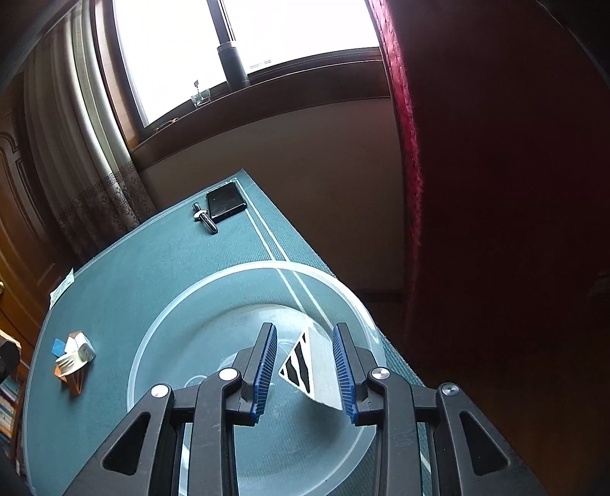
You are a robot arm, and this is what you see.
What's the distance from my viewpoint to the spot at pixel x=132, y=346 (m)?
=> 0.233 m
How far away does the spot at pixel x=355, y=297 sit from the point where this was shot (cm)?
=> 17.8 cm
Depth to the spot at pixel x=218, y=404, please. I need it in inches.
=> 2.4 in
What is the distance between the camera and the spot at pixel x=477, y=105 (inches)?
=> 8.8 in
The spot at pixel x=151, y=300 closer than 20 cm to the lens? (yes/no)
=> no
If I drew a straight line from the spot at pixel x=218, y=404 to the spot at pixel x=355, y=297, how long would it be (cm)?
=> 13.5 cm
